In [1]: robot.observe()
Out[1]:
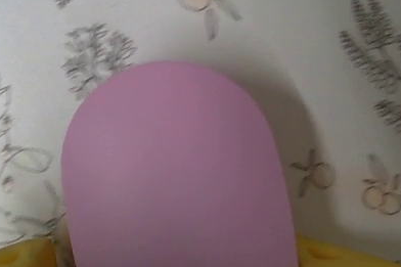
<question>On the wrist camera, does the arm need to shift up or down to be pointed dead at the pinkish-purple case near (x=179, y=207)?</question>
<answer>Up.</answer>
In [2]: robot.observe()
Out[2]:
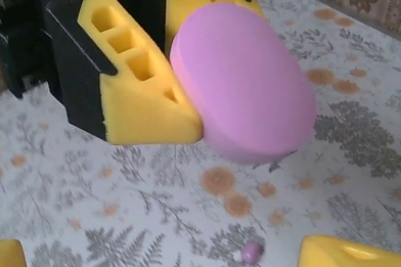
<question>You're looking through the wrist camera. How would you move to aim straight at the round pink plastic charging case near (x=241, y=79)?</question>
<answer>Right by 27mm and up by 23mm.</answer>
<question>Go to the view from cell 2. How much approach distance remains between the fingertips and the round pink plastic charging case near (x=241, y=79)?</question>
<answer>53mm.</answer>
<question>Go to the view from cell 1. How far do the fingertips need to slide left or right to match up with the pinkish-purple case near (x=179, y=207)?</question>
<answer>Right by 3mm.</answer>
